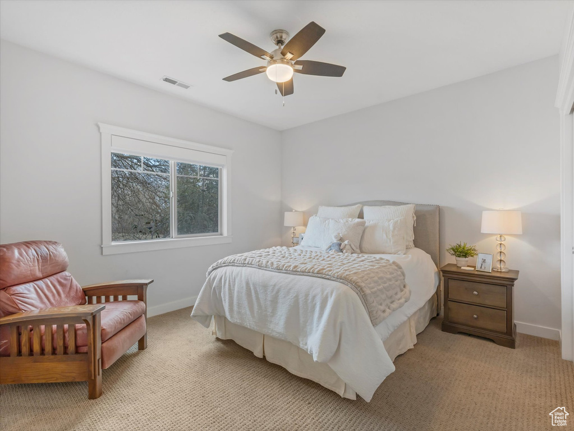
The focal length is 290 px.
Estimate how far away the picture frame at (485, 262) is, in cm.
277.0
